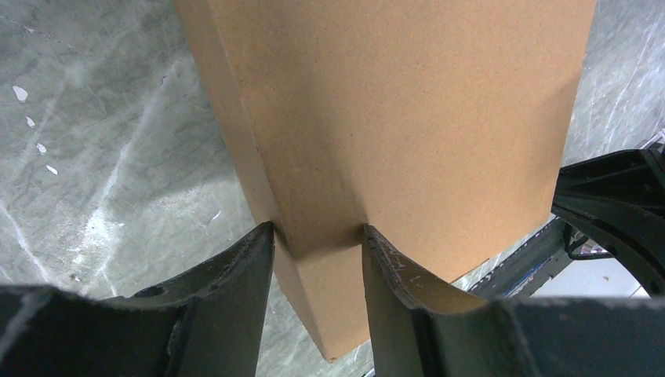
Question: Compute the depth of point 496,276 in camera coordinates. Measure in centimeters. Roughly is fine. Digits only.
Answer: 38

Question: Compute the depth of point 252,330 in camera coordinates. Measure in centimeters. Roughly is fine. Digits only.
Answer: 11

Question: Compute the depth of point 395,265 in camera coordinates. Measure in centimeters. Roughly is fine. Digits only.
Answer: 10

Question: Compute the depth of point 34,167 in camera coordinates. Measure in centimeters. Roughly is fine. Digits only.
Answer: 13

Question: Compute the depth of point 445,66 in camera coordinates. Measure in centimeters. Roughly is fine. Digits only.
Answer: 14

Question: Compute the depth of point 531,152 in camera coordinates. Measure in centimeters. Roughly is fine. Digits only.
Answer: 19

